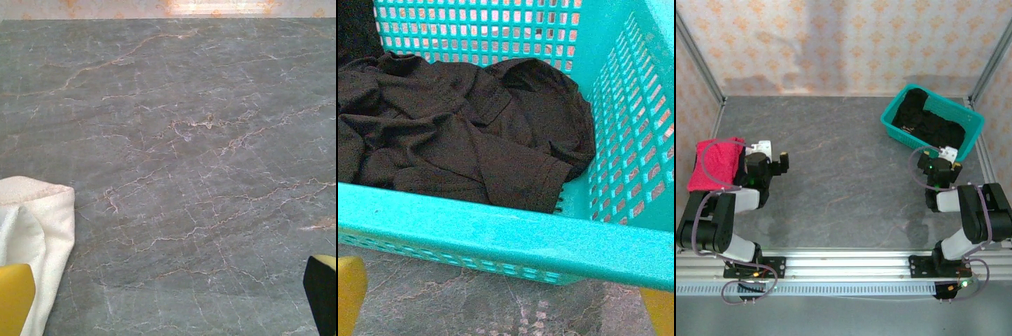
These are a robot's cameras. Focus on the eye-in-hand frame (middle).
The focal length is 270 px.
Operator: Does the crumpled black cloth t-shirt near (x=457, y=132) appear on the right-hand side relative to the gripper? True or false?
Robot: false
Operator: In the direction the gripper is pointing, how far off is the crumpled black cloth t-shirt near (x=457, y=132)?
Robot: Around 12.5 centimeters to go.
